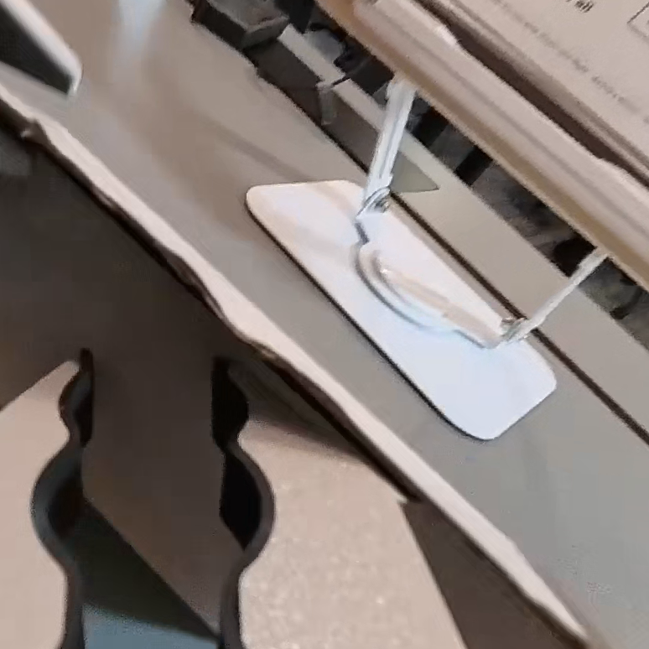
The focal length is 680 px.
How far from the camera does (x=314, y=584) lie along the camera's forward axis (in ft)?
0.259

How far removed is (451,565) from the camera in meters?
0.086

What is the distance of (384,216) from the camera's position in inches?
22.78

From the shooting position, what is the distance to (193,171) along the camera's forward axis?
0.460 metres

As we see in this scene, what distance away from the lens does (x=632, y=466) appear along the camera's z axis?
52.2 cm

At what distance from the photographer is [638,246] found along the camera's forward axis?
1.153 ft
